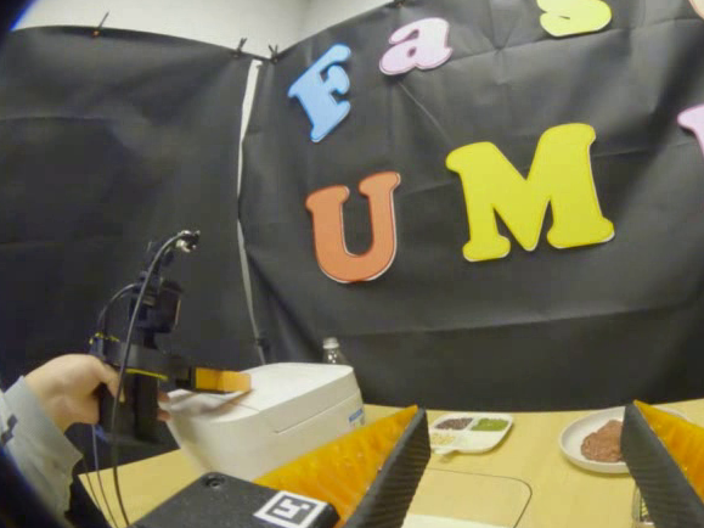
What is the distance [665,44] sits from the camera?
562 mm

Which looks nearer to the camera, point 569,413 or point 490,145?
point 569,413

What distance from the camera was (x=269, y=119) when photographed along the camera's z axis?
4.373 feet

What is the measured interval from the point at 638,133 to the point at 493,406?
0.80 meters

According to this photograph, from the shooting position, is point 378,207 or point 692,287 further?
point 378,207

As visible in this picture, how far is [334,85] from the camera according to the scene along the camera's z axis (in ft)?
3.83

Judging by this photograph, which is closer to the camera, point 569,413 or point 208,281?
point 569,413

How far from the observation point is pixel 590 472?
1.250ft

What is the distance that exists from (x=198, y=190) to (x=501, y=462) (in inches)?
45.88

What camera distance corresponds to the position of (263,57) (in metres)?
1.43

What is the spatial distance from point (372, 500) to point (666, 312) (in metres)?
0.80

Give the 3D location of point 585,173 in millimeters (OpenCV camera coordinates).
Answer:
(486, -228, 709)

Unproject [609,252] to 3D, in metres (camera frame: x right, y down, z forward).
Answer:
(0.524, -0.027, 0.679)

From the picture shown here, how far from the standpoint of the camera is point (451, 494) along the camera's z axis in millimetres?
434

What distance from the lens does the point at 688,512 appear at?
1.94 inches

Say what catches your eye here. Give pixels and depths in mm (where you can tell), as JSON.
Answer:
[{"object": "rice cooker", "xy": [269, 416]}, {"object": "divided dish", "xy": [469, 428], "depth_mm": 627}]

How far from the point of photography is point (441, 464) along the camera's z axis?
0.53m

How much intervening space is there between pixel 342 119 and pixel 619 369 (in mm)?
1075
